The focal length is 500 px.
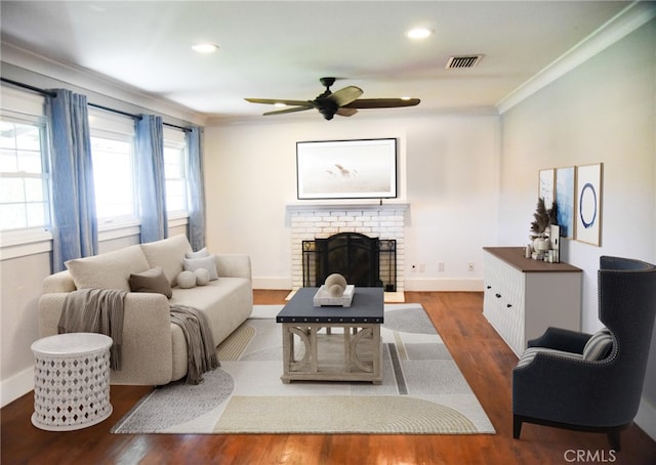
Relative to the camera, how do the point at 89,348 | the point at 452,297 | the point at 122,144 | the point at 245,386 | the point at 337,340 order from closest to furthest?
the point at 89,348 < the point at 245,386 < the point at 337,340 < the point at 122,144 < the point at 452,297

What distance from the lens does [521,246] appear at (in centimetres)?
537

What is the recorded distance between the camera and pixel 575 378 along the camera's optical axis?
8.13 feet

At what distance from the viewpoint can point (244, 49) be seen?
3.50 meters

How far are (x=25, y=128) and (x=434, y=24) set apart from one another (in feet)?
9.92

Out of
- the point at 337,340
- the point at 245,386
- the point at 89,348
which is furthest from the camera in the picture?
the point at 337,340

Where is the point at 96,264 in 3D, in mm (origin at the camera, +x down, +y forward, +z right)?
(239, 3678, -1710)

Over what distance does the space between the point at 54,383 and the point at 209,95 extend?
328cm

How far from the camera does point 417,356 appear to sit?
4008 mm

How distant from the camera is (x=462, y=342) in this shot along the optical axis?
4391 millimetres

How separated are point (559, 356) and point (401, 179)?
13.7 feet

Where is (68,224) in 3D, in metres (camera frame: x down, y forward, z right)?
(-0.06, 3.88, -2.03)

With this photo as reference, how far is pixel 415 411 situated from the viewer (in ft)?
9.93

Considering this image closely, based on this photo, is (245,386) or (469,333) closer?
(245,386)

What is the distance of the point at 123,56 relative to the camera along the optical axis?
365 centimetres

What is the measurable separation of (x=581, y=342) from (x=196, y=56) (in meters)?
3.22

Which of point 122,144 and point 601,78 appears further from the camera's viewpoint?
point 122,144

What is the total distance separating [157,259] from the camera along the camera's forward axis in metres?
4.57

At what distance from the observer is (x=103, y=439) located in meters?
2.74

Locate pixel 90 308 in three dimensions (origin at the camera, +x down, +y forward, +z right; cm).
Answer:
(51, 332, -158)

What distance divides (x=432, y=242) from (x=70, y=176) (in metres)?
4.36

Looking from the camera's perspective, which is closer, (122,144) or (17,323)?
(17,323)

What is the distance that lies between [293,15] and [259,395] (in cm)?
238
